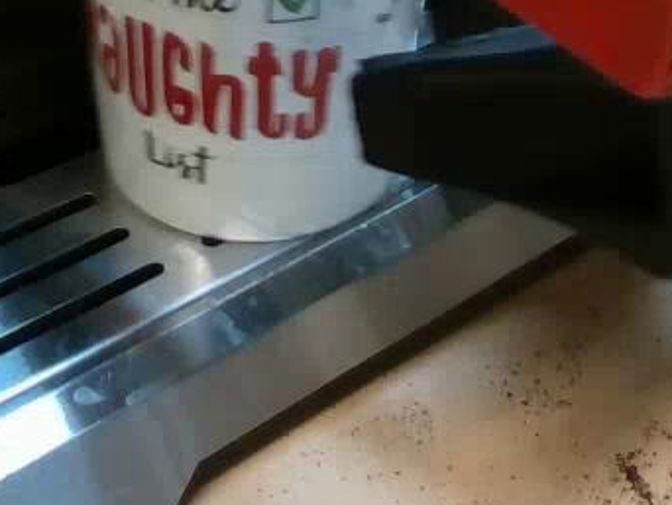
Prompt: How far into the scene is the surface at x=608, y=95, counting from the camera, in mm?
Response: Approximately 190 mm.

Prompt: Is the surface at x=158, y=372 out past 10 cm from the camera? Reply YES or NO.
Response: YES.

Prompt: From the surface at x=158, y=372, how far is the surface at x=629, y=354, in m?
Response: Approximately 0.15 m.

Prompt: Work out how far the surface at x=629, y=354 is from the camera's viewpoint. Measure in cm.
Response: Approximately 34 cm.

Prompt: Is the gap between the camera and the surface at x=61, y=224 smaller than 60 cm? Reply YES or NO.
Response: YES.

